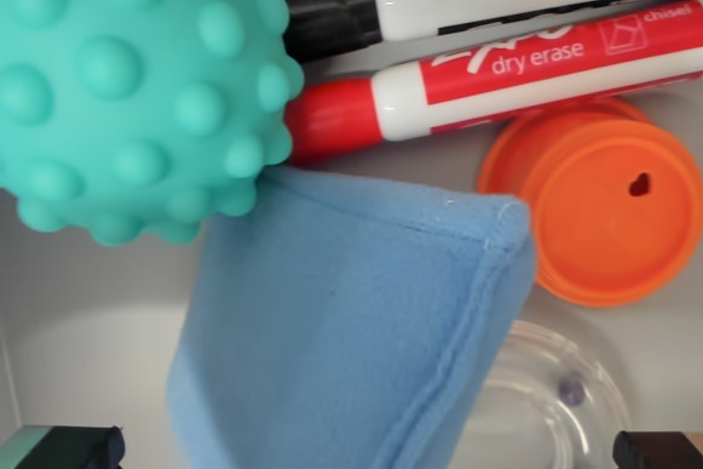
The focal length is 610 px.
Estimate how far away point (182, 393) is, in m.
0.144
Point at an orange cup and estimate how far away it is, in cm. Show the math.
Position in the image: (611, 186)
Edges: (546, 112), (659, 288)
Size in the image = sqrt((659 - 546)**2 + (288 - 112)**2) = 209 px
True size ~ 4.9 cm
Depth = focal length * true size / size in the image = 610 * 4.9 / 209 = 14.3 cm
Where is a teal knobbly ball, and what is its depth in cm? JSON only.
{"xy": [143, 99], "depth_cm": 10.0}
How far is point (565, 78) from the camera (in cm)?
13.8
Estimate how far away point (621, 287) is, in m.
0.138
